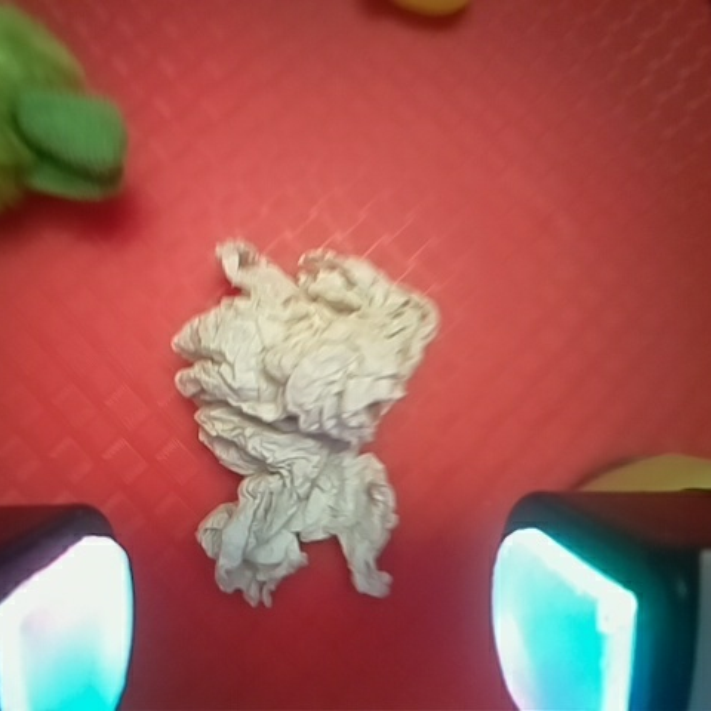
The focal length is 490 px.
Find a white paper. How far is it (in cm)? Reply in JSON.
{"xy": [301, 362], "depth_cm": 8.3}
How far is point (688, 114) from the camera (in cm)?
13.2
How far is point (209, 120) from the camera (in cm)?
11.9
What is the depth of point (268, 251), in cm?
11.5
